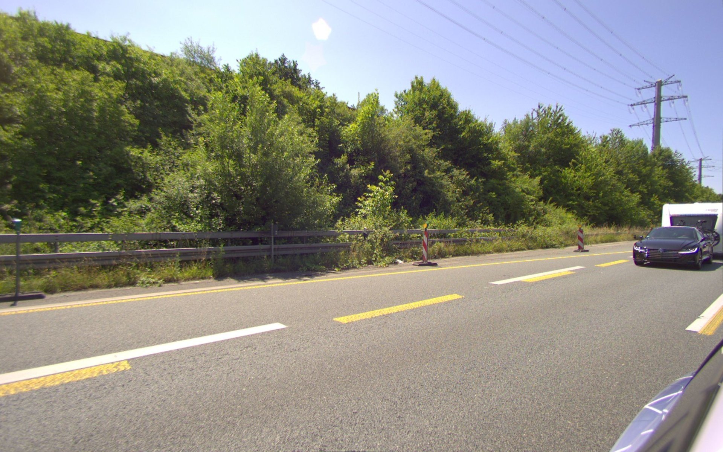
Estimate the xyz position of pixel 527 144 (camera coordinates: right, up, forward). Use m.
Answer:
(18.52, 8.07, 40.59)

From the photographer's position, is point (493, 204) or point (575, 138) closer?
point (493, 204)

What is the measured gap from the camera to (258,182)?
11334 mm

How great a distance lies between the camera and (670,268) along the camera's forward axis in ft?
40.3

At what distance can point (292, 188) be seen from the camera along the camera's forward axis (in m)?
12.9

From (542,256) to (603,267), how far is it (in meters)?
3.93

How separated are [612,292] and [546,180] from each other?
3319 cm

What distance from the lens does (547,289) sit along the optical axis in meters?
8.33

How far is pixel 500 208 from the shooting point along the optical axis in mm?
26429

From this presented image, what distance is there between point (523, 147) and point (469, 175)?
806 inches

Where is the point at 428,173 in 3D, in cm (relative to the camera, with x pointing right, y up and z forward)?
(436, 284, 2272)

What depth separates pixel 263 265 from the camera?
11.0 metres

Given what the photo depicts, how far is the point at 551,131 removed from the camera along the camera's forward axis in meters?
43.0

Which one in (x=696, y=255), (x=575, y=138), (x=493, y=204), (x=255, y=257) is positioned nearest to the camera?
(x=255, y=257)

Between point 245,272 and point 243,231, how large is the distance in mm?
1290

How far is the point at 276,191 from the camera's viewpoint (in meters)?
11.7

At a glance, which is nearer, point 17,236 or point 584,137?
point 17,236

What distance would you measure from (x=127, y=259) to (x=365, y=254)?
7.49 meters

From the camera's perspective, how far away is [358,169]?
18.2 meters

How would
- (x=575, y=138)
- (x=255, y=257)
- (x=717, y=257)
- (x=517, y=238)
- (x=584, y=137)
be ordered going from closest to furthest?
(x=255, y=257) → (x=717, y=257) → (x=517, y=238) → (x=575, y=138) → (x=584, y=137)

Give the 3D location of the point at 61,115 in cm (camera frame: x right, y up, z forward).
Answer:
(-890, 310, 1128)

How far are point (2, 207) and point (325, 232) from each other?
8.63 metres

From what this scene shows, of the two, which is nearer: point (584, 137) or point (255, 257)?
point (255, 257)
